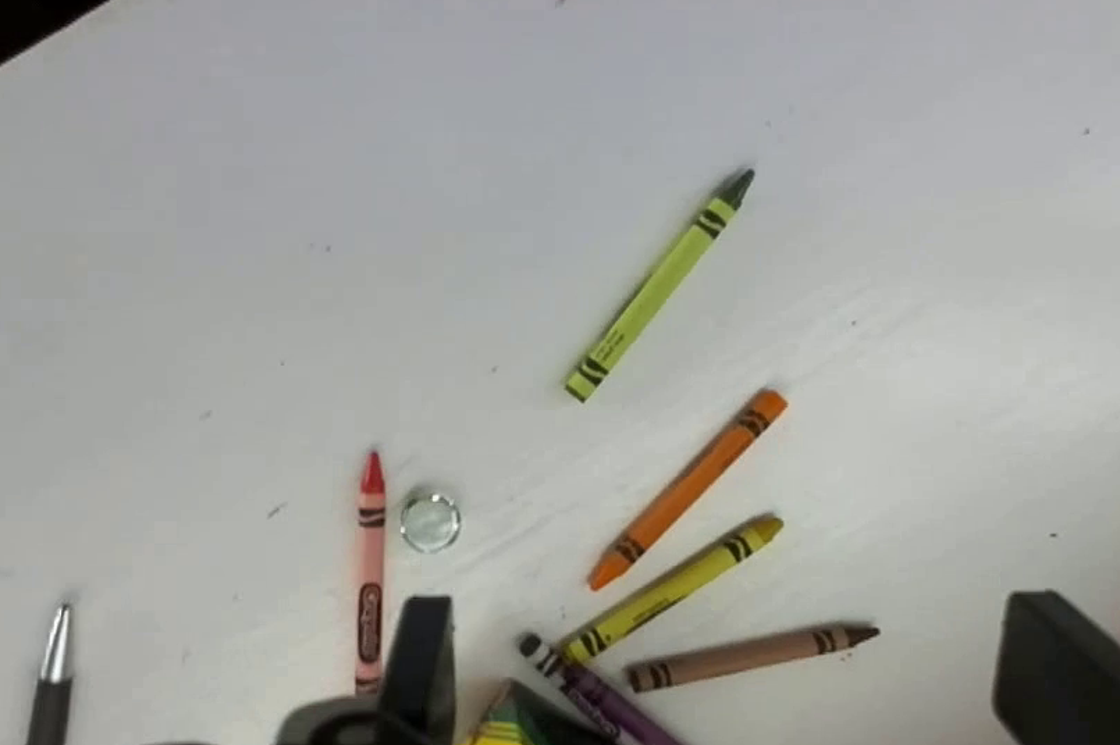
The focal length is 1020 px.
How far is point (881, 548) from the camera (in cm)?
36.1
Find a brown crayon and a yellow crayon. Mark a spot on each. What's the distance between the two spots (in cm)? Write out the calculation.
Brown crayon: pixel (728, 659), depth ≈ 36.1 cm
Yellow crayon: pixel (604, 631), depth ≈ 35.0 cm
Difference in the image plane ≈ 4.6 cm
Depth difference = 36.1 − 35.0 = 1.1 cm
Total distance = √(difference in the image plane² + depth difference²) = √(4.6² + 1.1²) = 4.7 cm
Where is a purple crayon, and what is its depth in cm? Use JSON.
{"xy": [585, 687], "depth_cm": 35.5}
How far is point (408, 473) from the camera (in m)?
0.34
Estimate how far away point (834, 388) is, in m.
0.34
